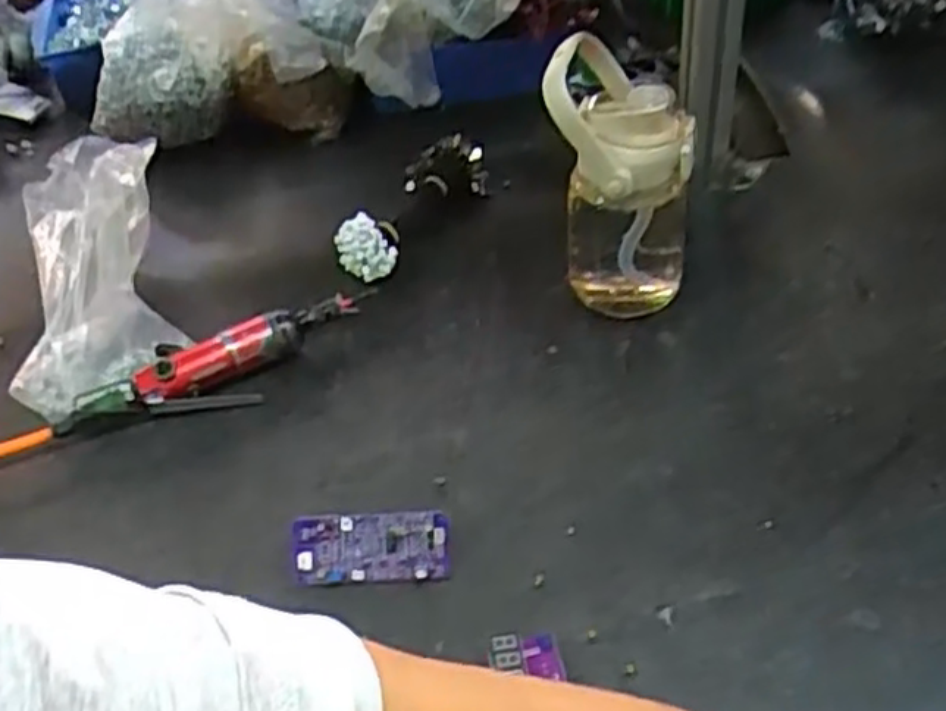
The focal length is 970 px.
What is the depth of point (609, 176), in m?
0.769
